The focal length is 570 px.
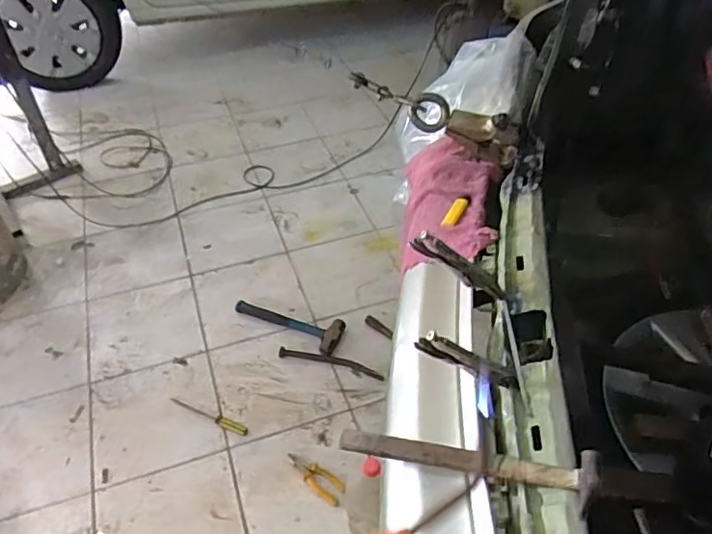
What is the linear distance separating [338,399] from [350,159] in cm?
119.0

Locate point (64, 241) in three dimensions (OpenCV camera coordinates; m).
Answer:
(-0.996, -0.087, 1.961)

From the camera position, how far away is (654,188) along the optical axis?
4.229 feet

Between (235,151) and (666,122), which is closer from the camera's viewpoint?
(666,122)

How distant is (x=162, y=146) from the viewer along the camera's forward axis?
2.31 metres

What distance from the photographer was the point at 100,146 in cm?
233.4

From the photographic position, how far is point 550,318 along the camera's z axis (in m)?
0.75

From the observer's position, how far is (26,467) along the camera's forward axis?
4.354ft

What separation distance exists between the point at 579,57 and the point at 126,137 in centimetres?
188.9

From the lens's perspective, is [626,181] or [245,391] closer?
[626,181]

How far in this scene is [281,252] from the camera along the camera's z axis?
6.145 feet

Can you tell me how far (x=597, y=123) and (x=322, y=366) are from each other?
896 millimetres

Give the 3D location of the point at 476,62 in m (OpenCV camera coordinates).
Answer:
(0.254, -0.433, 1.214)

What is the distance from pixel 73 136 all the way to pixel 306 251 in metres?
1.28

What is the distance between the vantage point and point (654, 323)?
3.416 ft

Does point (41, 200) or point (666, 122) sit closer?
point (666, 122)

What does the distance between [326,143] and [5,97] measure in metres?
1.21

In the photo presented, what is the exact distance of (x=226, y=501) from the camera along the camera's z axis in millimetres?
1281

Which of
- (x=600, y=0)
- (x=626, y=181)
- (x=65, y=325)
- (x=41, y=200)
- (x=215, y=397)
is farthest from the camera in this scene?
(x=41, y=200)

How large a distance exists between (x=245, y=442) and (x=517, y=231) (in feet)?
2.85

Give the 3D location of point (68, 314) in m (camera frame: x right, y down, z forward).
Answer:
(-0.840, 0.140, 1.682)

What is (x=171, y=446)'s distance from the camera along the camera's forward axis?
4.508ft

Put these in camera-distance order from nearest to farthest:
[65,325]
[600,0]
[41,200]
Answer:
[600,0], [65,325], [41,200]
